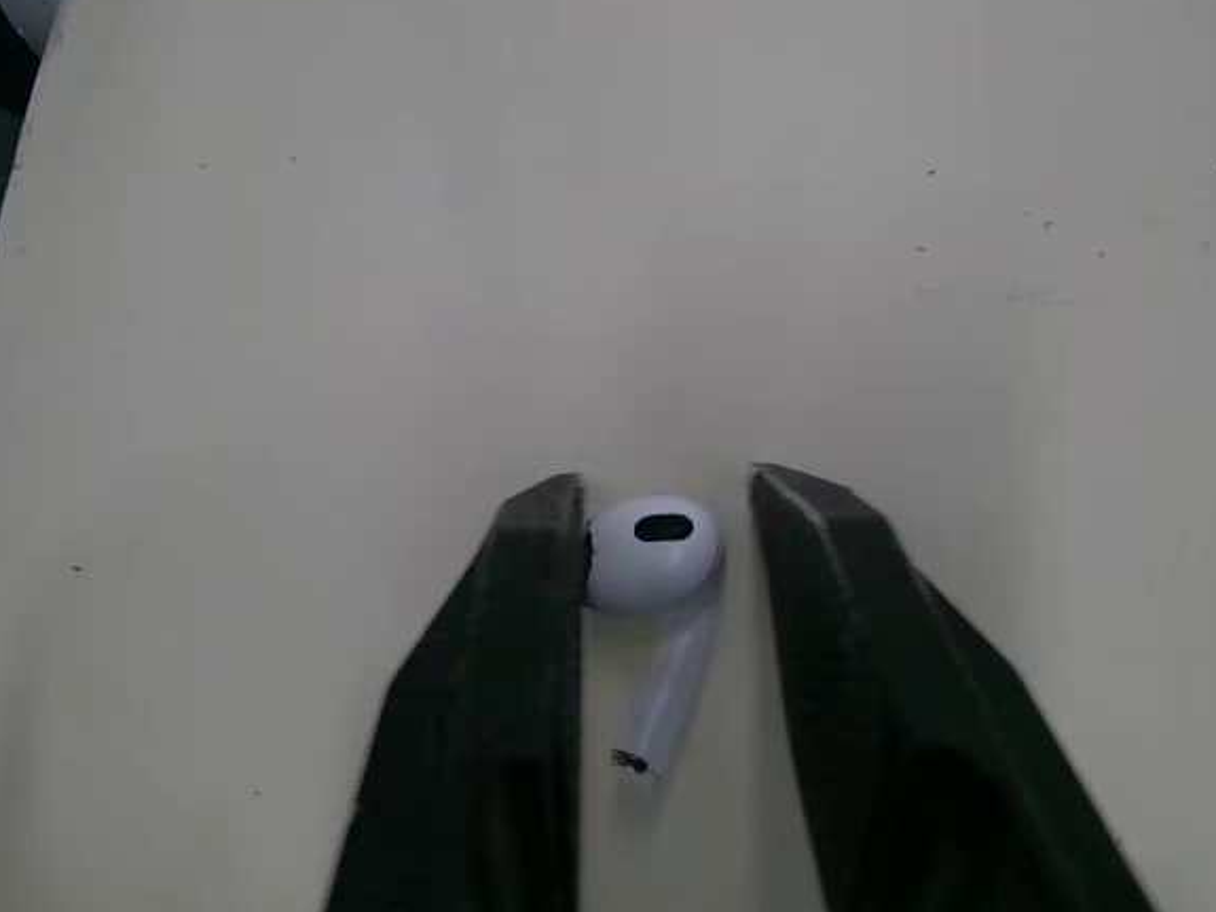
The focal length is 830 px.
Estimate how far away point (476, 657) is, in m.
0.069
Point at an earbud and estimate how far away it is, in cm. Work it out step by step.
Pixel: (658, 542)
Edge pixels: (655, 496), (655, 777)
Size in pixels = 777 - 496 = 281 px
True size ≈ 3.2 cm
Depth = focal length · true size / size in pixels = 830 · 3.2 / 281 = 9.5 cm
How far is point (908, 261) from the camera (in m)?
0.107
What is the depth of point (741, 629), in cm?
9.8
